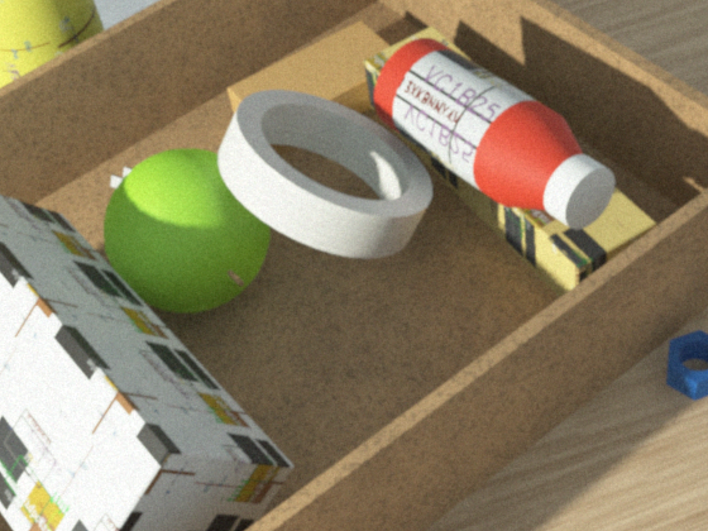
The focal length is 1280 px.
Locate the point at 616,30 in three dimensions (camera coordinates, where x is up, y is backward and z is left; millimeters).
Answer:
(134, -729, -150)

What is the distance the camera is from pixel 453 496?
535mm

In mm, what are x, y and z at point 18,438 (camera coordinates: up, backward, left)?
(-67, -501, 130)

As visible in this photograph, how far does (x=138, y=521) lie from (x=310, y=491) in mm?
63

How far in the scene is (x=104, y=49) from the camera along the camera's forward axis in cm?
66.7

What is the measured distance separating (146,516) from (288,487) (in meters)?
0.100

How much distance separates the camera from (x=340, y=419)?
0.575 m

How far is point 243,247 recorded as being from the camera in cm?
58.9

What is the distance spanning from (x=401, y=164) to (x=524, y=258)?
0.245 ft

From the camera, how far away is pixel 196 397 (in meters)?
0.515

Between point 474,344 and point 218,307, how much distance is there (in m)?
0.129

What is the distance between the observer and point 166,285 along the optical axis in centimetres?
58.3

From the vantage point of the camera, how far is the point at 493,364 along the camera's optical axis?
0.494 m

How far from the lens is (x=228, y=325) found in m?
0.620
